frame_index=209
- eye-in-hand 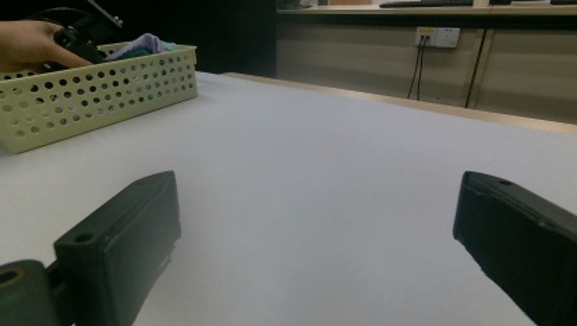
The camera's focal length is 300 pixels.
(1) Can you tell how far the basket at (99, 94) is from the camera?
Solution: About 15.8 inches
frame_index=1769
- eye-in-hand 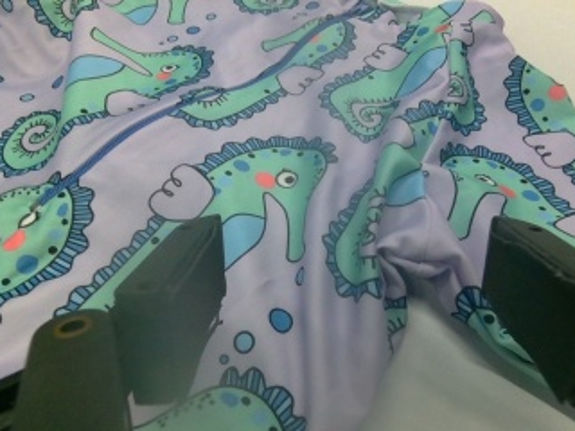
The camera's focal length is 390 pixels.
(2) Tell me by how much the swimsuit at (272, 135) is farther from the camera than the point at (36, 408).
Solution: About 5.0 inches
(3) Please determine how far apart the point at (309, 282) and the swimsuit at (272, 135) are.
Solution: About 3.1 inches
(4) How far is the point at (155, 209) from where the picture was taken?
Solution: About 6.1 inches
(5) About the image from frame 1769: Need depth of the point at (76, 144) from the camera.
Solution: About 6.7 inches
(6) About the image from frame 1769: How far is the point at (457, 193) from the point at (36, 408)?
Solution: About 5.4 inches
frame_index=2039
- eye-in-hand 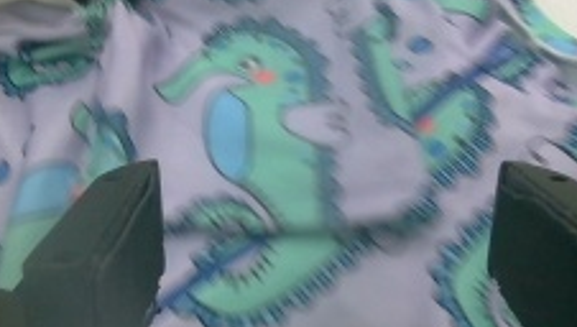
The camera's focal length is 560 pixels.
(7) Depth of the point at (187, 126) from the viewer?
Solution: About 7.4 inches
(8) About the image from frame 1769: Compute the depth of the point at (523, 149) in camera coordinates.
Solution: About 6.7 inches
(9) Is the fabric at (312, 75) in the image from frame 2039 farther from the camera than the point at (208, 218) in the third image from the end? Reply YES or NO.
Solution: NO
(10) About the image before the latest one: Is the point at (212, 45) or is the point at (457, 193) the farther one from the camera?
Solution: The point at (212, 45)
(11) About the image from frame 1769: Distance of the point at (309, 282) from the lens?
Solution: About 5.2 inches
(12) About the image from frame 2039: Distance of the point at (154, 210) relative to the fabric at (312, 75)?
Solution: About 4.8 inches
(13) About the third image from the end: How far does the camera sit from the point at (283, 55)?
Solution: About 68.3 inches
